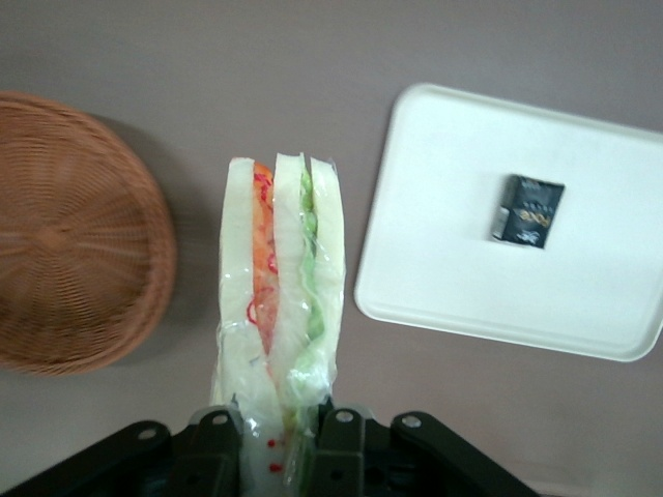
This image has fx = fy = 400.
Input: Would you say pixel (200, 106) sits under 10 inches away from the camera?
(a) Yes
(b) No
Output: (b)
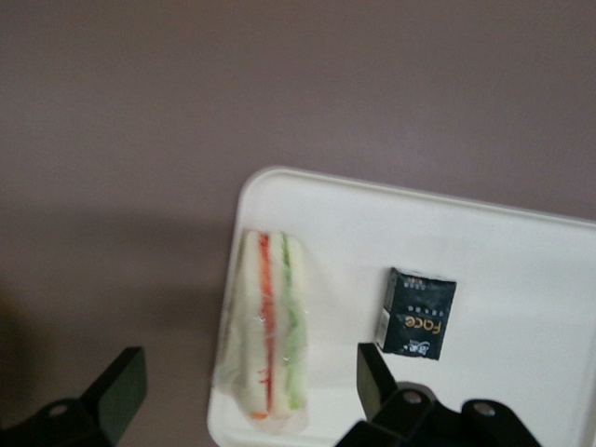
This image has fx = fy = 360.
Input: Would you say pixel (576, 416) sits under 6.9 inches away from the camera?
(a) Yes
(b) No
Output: (b)
